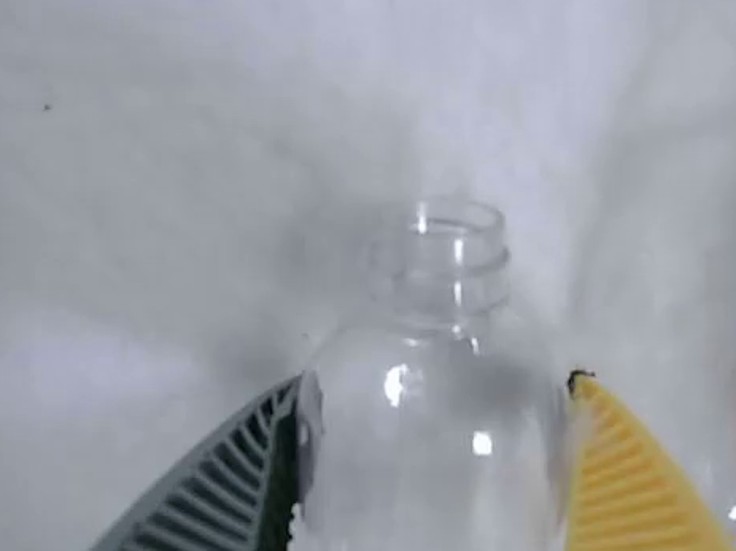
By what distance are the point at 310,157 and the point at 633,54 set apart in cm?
5.3

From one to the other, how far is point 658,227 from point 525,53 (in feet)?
0.13

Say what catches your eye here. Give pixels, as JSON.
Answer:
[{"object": "clear plastic bottle", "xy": [429, 480]}]

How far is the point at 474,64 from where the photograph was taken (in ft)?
0.37

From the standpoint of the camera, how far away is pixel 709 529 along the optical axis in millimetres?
104

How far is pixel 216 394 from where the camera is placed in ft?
0.45

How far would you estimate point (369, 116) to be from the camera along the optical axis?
0.380ft

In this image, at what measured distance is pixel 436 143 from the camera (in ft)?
0.39

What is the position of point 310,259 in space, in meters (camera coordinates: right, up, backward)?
(-0.010, 0.003, -0.126)

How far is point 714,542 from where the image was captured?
102mm

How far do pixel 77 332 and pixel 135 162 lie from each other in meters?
0.03

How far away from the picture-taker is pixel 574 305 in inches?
5.03

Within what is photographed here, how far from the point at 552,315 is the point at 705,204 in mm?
32

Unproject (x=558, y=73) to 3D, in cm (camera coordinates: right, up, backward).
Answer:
(2.9, 3.1, -11.0)

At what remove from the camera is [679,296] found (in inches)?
4.98
